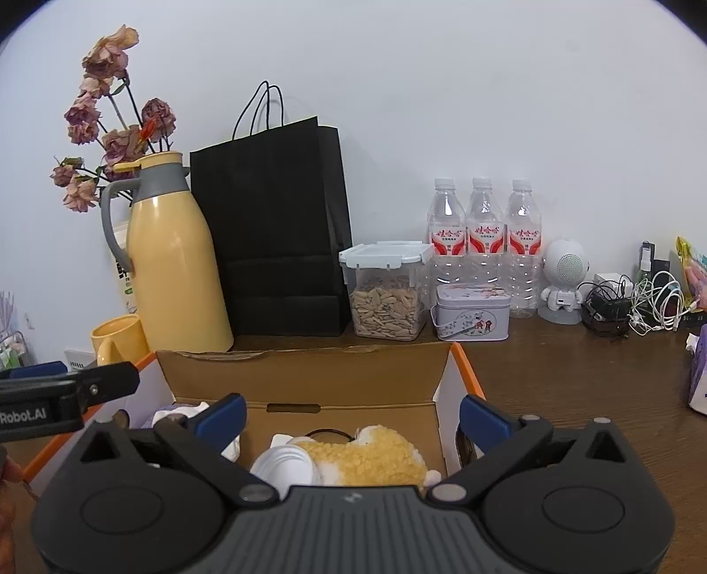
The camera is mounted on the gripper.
Relative to the camera, pixel (453, 261) sits at a depth of 49.4 cm.
The camera sees pixel (495, 395) at a depth of 32.5 cm.
A string stretched from pixel (399, 313) to pixel (173, 69) would measure 72.0 cm.
Taking depth into account, pixel (453, 261) and pixel (408, 292) are 11.1 cm apart.
Pixel (173, 69) is at a depth of 48.9 cm.
